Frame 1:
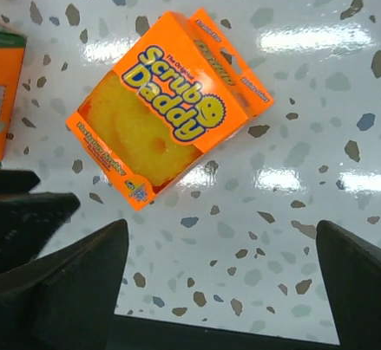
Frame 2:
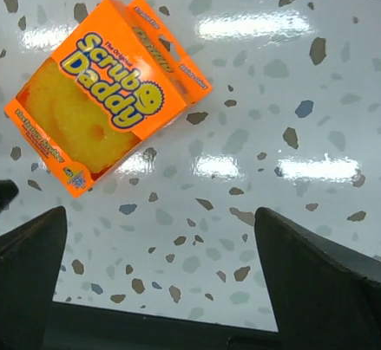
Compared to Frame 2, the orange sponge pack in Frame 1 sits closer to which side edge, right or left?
Right
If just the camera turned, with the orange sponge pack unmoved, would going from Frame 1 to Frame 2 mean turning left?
No
